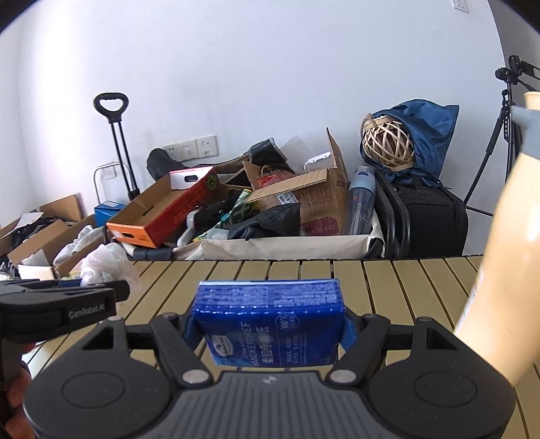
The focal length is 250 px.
I'm checking: the spot at x=431, y=312 further than 0.67m from the camera? no
what is distance of the spot at x=406, y=112 to the camera
Roughly is fine. approx. 0.68m
Which is closer: the spot at x=148, y=397, the spot at x=448, y=64? the spot at x=148, y=397
Checking: how far is the spot at x=279, y=228 from my camera right now? Roughly is fine. approx. 0.54m
What's the distance from my viewpoint to the spot at x=478, y=167? Roughly is fine. approx. 0.80m
I'd like the distance from the camera to the spot at x=88, y=171. Roughly is fine. approx. 1.11m
